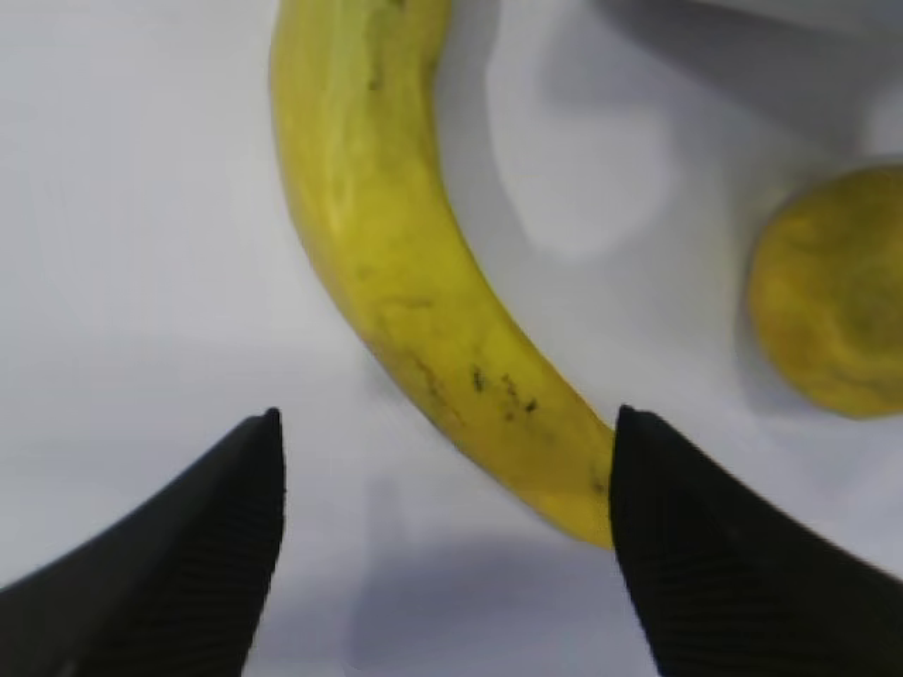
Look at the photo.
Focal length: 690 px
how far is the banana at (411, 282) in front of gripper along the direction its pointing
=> 0.042 m
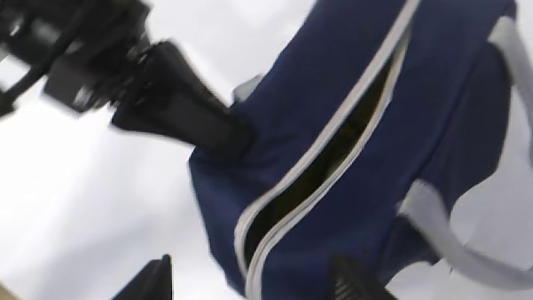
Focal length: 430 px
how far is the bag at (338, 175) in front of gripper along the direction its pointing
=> 0.104 m
